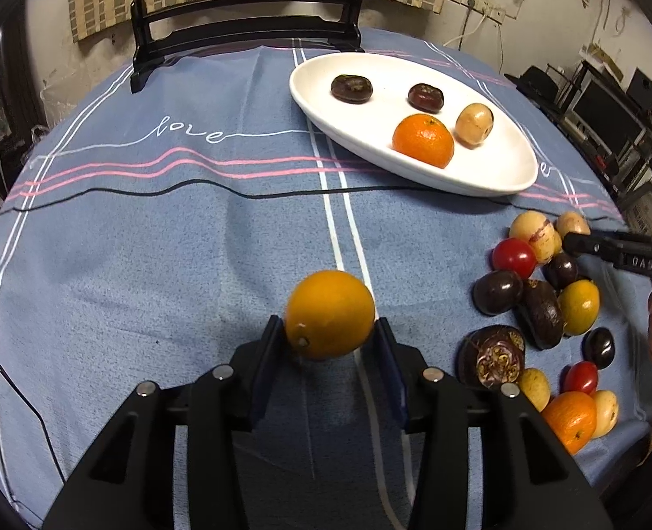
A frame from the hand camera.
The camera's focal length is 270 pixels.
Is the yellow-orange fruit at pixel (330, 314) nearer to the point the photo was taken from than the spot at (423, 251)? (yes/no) yes
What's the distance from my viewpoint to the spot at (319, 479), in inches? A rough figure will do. 4 in or so.
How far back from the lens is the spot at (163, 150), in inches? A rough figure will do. Its depth is about 7 in.
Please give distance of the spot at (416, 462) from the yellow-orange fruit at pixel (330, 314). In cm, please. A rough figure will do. About 9 cm apart.
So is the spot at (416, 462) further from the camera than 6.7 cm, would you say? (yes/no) yes
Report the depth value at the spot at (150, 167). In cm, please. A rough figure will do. Around 16 cm.
